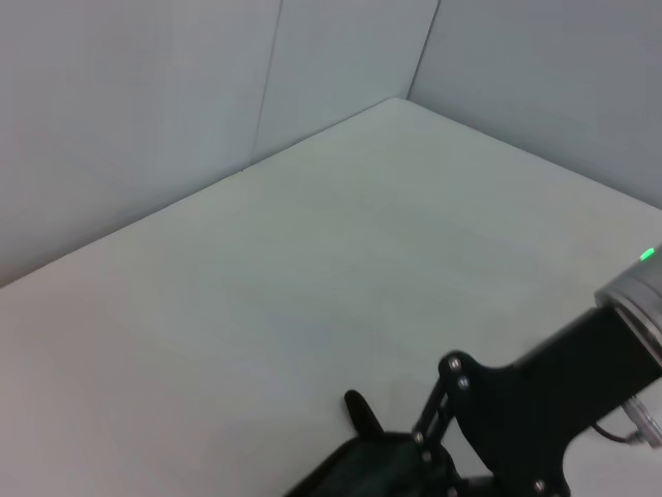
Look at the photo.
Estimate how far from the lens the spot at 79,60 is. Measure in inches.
~15.8 inches
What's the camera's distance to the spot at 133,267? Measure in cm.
~48.5 centimeters
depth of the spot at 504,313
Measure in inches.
~21.9 inches
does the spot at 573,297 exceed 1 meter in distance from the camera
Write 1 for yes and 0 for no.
0
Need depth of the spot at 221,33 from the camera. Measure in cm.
~50.4 centimeters
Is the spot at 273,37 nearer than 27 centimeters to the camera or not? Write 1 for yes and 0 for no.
0
